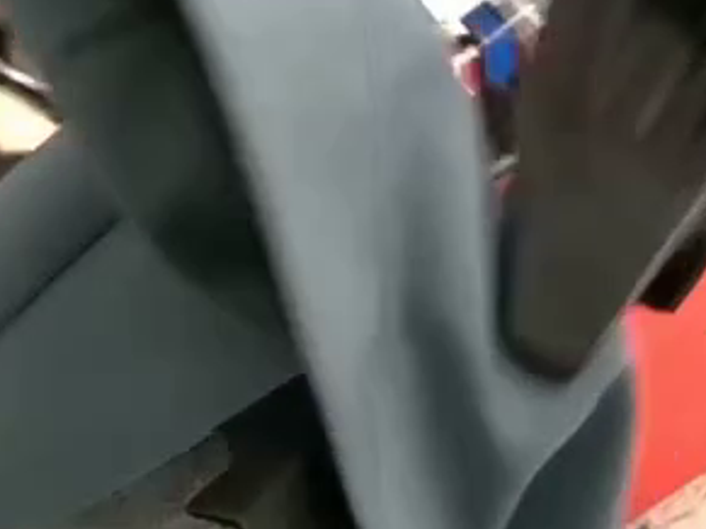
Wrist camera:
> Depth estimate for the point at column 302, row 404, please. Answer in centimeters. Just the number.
8.5
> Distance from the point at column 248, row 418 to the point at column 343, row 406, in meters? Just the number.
0.010
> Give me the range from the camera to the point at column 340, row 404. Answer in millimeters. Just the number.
80
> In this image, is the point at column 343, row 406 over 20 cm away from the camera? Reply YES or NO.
NO.
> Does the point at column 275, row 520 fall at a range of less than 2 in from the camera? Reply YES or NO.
NO.
